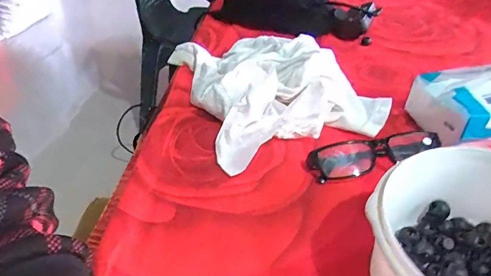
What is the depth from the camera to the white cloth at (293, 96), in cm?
49.2
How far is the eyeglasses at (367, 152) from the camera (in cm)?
38.2
